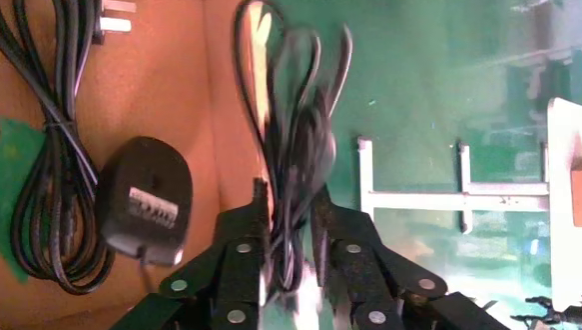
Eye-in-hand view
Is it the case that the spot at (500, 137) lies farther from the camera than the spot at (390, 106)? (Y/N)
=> Y
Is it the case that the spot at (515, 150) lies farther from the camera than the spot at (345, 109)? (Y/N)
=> Y
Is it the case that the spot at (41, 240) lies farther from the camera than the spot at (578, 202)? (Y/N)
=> N
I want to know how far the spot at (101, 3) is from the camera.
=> Its depth is about 28 cm.
